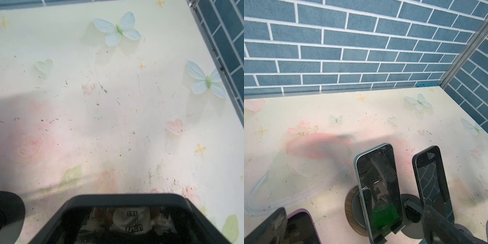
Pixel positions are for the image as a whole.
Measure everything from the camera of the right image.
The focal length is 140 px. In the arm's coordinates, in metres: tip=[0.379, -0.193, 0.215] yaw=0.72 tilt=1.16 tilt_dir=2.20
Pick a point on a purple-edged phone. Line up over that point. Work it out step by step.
Purple-edged phone: at (300, 226)
Where the gripper would land: (326, 239)
Offset right in the image ≈ -0.038 m
Offset up in the image ≈ 0.002 m
Image right, in the arm's axes = (cos(yaw), sin(yaw)) = (cos(0.72), sin(0.72)) = (0.752, 0.659)
Image up, in the arm's axes = (-sin(yaw), cos(yaw)) = (-0.659, 0.752)
Move = offset right × image right + offset up × image up = -0.038 × (0.752, 0.659) + 0.002 × (-0.659, 0.752) = (-0.030, -0.024) m
Goal = tip + move = (0.379, -0.193) + (-0.030, -0.024) = (0.349, -0.217) m
Distance to move = √((-0.030)² + (-0.024)²) = 0.038 m
Lined up already (within 0.02 m)? 0.038 ≥ 0.02, so no
